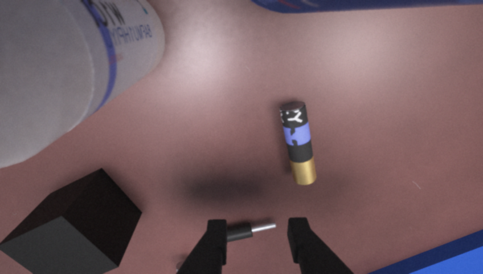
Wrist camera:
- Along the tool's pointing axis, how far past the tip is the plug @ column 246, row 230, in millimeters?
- 23 mm
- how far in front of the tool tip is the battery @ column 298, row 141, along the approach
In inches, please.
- 0.7 in
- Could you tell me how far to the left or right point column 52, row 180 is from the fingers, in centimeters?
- left by 12.9 cm
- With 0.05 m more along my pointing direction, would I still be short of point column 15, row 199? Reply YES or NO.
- NO
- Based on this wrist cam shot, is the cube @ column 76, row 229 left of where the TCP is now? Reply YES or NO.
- YES
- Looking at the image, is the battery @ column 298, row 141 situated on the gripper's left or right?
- right
